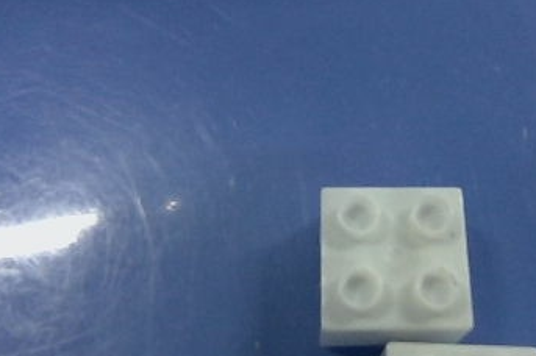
<question>More than 0.7 inches wide: is that true of the block located at x=396, y=280? Reply YES or NO.</question>
<answer>YES</answer>
<question>What's the depth to the block located at x=396, y=280 (inches)? Round it. Don't use digits.</question>
<answer>six inches</answer>
<question>Can you measure the blue tray located at x=153, y=17 to the block located at x=396, y=280 (inches)? Round it. Don't use digits.</question>
<answer>four inches</answer>
